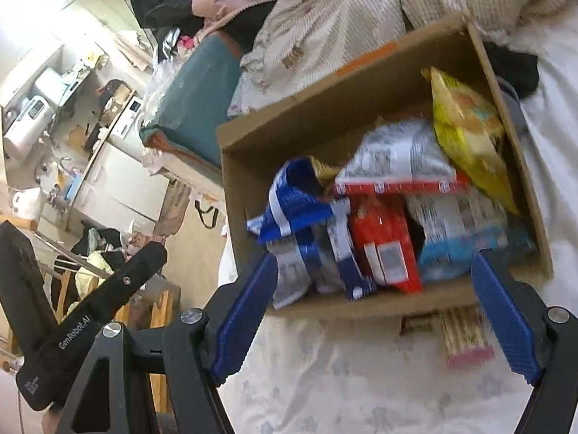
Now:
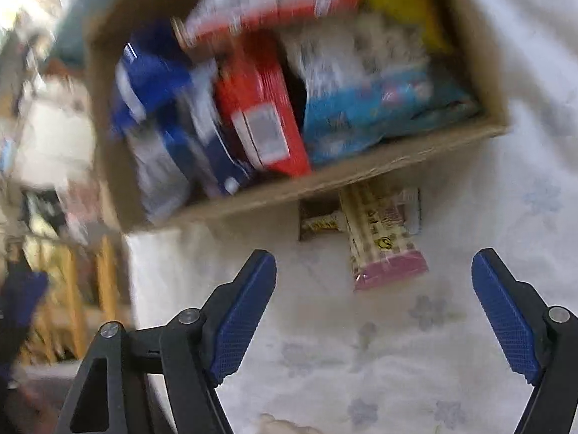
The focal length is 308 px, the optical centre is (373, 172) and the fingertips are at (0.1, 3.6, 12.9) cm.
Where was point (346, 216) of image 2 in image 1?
[442, 321]
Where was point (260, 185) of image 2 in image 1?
[379, 294]
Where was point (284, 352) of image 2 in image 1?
[373, 413]
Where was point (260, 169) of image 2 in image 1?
[382, 285]
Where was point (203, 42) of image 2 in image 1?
[350, 191]
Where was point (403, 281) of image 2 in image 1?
[477, 365]
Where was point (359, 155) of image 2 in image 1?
[453, 279]
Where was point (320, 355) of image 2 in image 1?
[403, 416]
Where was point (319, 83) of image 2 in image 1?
[434, 232]
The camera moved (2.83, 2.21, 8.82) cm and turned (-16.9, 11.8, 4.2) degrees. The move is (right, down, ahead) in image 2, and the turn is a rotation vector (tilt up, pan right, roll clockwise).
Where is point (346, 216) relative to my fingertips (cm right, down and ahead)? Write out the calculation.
In image 1: (442, 321)
Lens distortion: too large to triangulate
Depth ≈ 17.3 cm
Right of the camera = (x - centre x) × depth / focal length = (346 - 373) × 17.3 / 308 = -1.5 cm
Down from the camera = (y - centre y) × depth / focal length = (216 - 172) × 17.3 / 308 = 2.5 cm
From the fingertips = (right, down, depth) - fingertips = (-1.5, 2.5, 17.3) - (0.1, 3.6, 12.9) = (-1.6, -1.1, 4.4) cm
Between the fingers? no
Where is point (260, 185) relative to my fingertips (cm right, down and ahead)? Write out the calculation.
In image 1: (379, 294)
Lens distortion: too large to triangulate
Depth ≈ 19.0 cm
Right of the camera ≈ -7.3 cm
Down from the camera ≈ 0.8 cm
From the fingertips = (right, down, depth) - fingertips = (-7.3, 0.8, 19.0) - (0.1, 3.6, 12.9) = (-7.4, -2.8, 6.1) cm
Between the fingers? no
